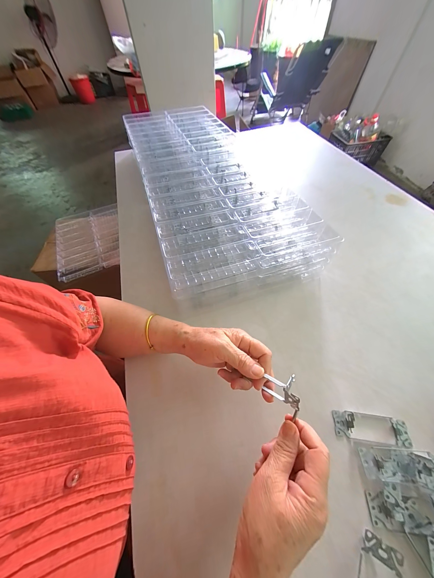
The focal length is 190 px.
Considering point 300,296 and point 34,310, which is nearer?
point 34,310

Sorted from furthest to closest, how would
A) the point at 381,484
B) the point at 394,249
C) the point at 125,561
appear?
the point at 394,249 → the point at 125,561 → the point at 381,484

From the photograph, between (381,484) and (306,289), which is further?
(306,289)

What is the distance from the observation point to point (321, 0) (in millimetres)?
1588

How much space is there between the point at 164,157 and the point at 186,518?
0.757 metres

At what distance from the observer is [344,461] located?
27.7 centimetres

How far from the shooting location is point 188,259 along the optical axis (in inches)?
14.91

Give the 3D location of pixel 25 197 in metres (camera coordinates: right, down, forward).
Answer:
(-1.910, -0.914, 1.919)

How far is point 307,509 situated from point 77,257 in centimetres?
102.0

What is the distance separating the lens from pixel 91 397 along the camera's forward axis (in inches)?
8.21

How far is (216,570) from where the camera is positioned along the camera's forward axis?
0.232 metres

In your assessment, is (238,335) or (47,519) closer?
(47,519)

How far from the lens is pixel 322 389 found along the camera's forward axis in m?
0.325

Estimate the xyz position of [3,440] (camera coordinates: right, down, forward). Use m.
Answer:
(-0.170, 0.122, 0.154)

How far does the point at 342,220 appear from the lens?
567 millimetres

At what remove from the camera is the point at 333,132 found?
1.786 meters

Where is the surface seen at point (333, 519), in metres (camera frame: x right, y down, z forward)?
(0.152, 0.300, 0.251)

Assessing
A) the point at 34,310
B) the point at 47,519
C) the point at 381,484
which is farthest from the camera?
the point at 381,484

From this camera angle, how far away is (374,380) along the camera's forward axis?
0.331 metres

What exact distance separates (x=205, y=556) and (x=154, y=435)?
145mm

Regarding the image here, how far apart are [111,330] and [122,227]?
0.364m

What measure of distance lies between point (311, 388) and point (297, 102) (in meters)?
2.538

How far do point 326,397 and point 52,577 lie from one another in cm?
35.3
